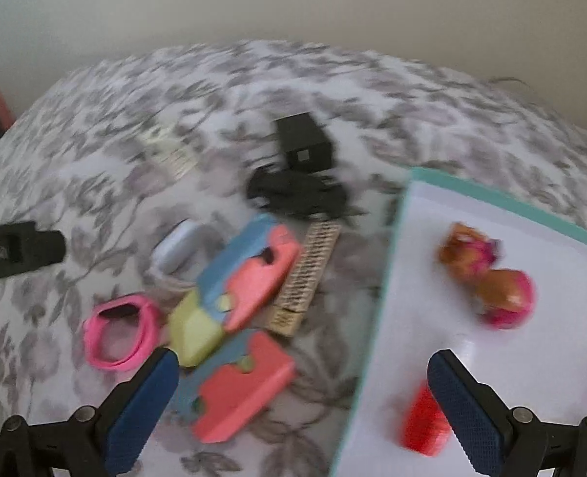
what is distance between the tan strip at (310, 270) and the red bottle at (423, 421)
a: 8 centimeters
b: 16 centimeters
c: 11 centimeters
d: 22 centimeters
c: 11 centimeters
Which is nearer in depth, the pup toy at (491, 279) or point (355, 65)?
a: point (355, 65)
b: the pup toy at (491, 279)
b: the pup toy at (491, 279)
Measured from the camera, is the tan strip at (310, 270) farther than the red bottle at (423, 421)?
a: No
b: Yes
b: Yes
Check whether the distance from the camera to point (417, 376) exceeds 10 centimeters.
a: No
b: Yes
b: Yes
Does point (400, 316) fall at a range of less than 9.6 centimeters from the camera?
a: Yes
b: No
b: No
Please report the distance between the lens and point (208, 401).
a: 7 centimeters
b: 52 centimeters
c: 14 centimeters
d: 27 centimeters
c: 14 centimeters
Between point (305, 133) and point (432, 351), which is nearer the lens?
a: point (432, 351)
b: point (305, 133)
a: point (432, 351)
